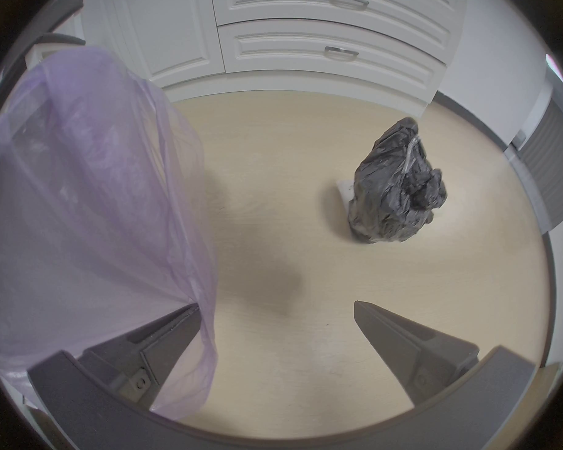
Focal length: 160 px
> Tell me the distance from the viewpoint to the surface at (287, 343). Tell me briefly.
Close to 0.168 m.
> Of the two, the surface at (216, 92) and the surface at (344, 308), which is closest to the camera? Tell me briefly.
The surface at (344, 308).
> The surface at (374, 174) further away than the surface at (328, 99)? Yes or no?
No.
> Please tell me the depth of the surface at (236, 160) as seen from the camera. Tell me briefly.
About 0.309 m from the camera.
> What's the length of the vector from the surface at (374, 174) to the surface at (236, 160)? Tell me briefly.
Estimated: 0.268 m.
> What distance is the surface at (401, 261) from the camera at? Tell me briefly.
0.212 m or so.
